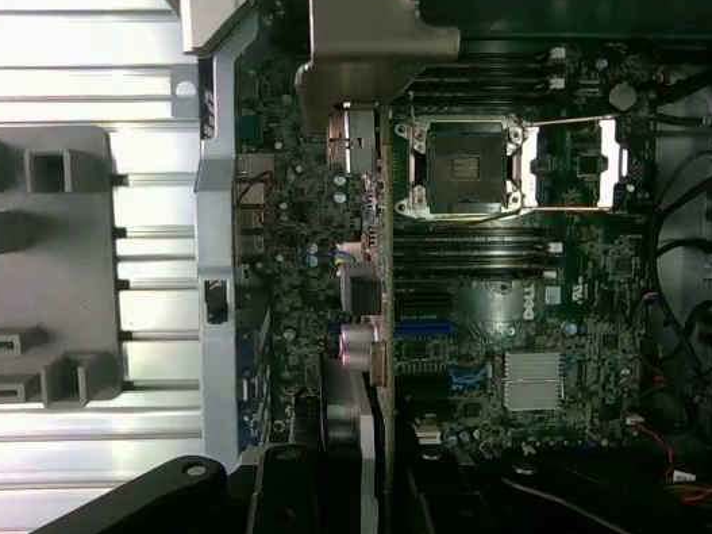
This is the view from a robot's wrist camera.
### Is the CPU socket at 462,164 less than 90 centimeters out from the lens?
yes

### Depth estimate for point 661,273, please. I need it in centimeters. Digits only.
42.2

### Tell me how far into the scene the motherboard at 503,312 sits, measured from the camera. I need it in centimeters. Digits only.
40.4

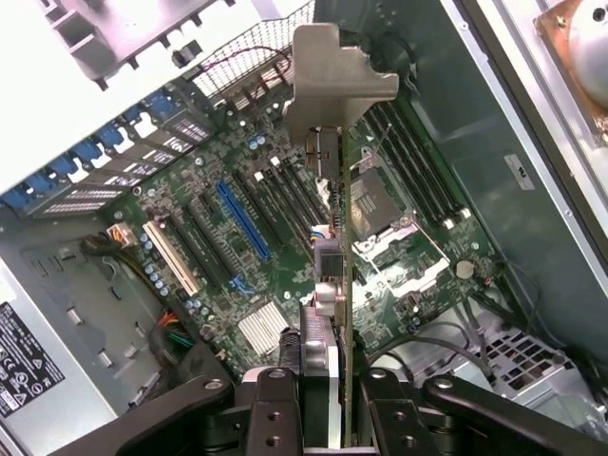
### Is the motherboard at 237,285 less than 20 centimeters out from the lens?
no

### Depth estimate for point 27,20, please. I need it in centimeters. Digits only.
37.9

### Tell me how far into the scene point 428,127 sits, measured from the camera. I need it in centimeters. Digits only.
37.6

